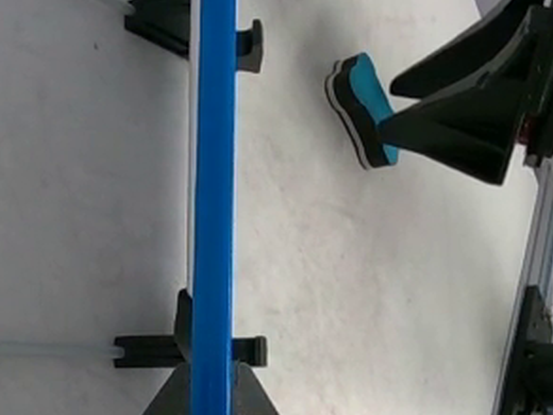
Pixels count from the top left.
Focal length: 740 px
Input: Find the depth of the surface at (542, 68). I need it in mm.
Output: About 408 millimetres.
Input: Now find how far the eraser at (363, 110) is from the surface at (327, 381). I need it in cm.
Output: About 17.2 centimetres.
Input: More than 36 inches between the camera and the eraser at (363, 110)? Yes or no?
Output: No.
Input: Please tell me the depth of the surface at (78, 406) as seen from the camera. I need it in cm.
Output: About 27.4 centimetres.
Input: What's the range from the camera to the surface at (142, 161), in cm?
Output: About 32.8 centimetres.
